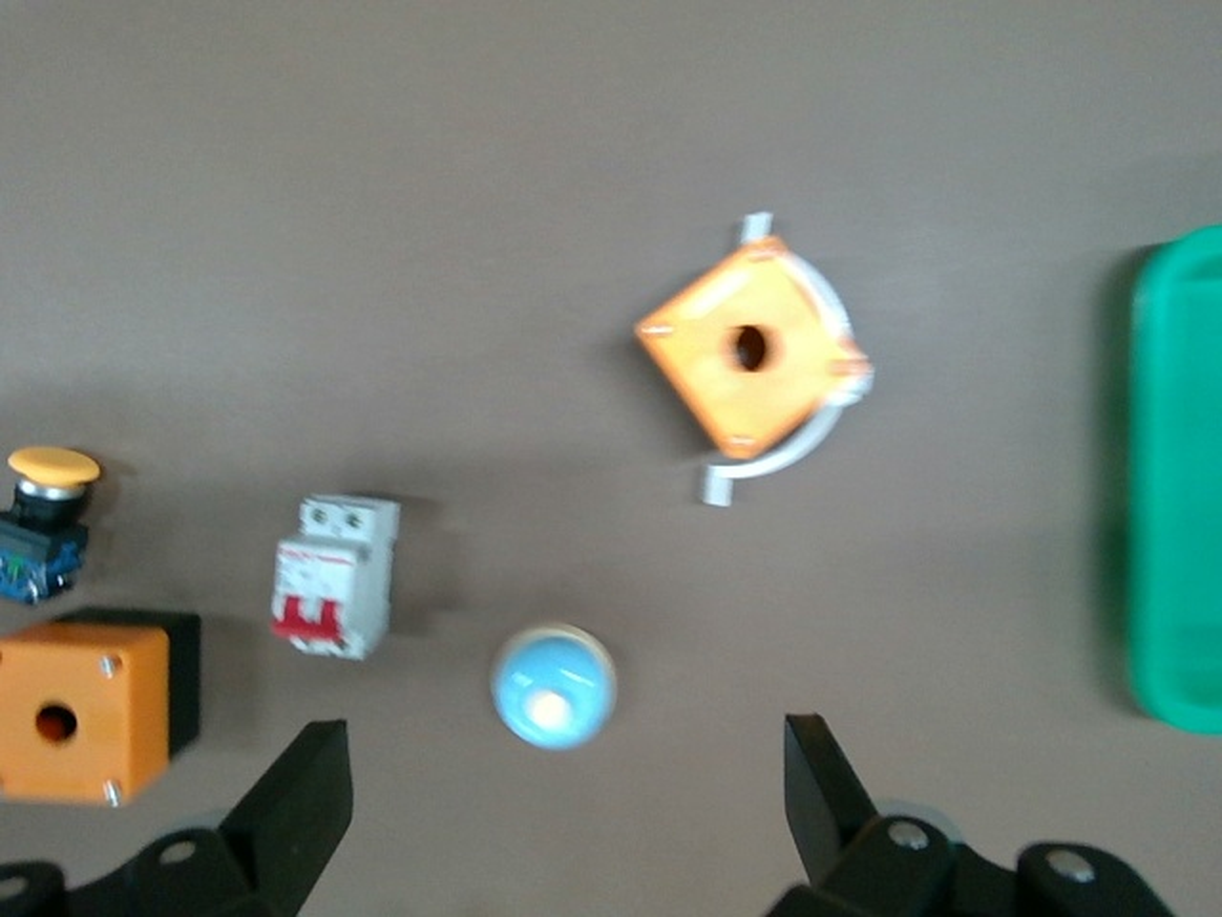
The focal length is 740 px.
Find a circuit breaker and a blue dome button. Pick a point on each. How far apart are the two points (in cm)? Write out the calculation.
Circuit breaker: pixel (338, 574), depth ≈ 34.9 cm
Blue dome button: pixel (554, 688), depth ≈ 37.7 cm
Difference across the image ≈ 11.8 cm
Depth difference = 37.7 − 34.9 = 2.8 cm
Total distance = √(difference across the image² + depth difference²) = √(11.8² + 2.8²) = 12.1 cm
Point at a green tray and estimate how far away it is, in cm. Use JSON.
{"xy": [1169, 480], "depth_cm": 40.3}
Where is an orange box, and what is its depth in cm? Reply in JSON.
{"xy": [749, 350], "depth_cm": 34.4}
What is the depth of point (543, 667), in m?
0.380
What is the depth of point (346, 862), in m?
0.429
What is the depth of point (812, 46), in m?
0.383
